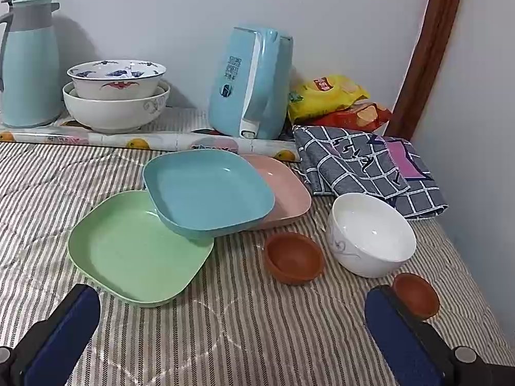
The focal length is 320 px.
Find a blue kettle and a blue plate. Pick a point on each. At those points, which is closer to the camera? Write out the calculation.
Blue kettle: pixel (248, 99), depth ≈ 50.3 cm
Blue plate: pixel (205, 193), depth ≈ 38.7 cm
Depths: 38.7 < 50.3
Answer: blue plate
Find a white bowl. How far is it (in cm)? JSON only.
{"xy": [371, 239], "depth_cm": 39.8}
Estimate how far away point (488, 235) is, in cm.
48.4
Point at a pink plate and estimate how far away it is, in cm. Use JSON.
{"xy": [294, 199], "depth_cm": 44.4}
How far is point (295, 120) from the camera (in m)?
0.608
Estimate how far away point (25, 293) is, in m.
0.266
